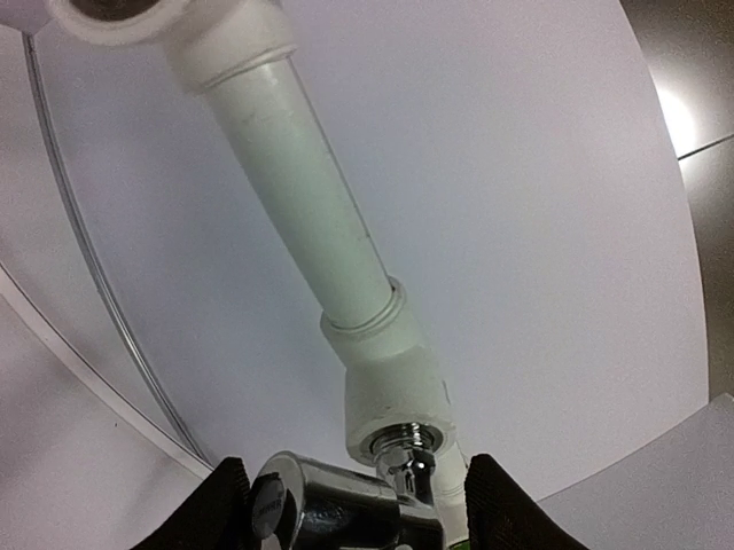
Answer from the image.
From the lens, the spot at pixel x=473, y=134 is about 19.1 inches away.
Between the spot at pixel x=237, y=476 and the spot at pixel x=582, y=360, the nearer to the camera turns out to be the spot at pixel x=237, y=476.
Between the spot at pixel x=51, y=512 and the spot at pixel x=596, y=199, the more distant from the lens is the spot at pixel x=596, y=199.
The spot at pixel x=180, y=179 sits 19.5 inches from the camera.
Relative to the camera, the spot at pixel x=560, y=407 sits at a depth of 22.3 inches.
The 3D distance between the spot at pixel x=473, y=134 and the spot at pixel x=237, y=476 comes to 19.7 inches.
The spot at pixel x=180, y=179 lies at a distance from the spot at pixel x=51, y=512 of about 17.4 inches.
